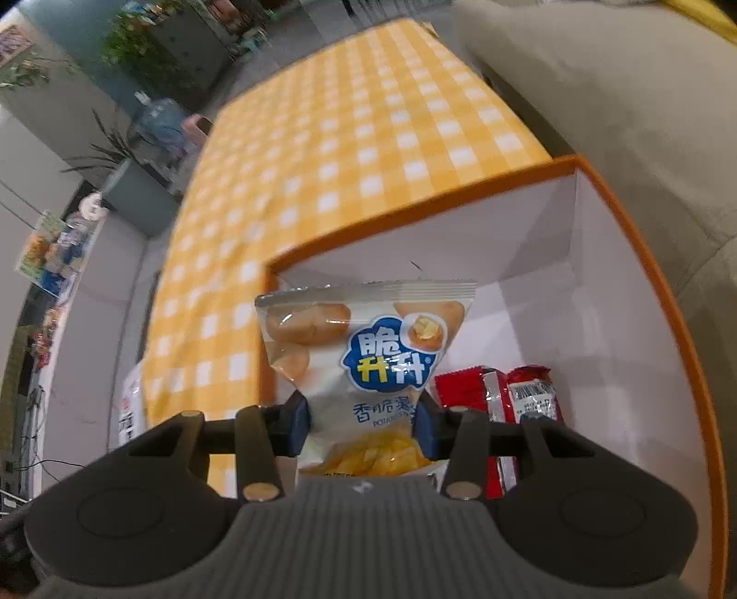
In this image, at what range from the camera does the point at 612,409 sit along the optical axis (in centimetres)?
19.2

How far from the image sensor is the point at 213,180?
0.596m

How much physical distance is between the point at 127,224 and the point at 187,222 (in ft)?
4.306

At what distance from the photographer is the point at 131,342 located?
124.5 cm

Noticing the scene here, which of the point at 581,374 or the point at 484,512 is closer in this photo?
the point at 484,512

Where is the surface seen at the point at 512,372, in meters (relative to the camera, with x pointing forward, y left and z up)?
(0.221, -0.104, -0.044)

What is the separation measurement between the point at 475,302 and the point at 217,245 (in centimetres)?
38.3

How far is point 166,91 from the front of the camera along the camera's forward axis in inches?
83.10

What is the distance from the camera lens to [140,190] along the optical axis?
4.476 ft

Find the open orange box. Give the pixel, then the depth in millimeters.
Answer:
[645, 277], 128 millimeters

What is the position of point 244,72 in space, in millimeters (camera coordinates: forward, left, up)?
(2517, 1101, 2205)

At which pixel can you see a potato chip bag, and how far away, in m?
(369, 350), 0.116 m

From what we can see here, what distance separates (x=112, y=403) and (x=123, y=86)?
89.81 inches

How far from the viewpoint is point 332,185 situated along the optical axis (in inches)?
16.60

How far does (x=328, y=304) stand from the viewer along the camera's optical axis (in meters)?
0.115

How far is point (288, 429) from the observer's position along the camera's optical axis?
9.2cm

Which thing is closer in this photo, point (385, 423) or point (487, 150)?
point (385, 423)

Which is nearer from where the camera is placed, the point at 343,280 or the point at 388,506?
the point at 388,506

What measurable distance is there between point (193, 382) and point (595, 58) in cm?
79.1
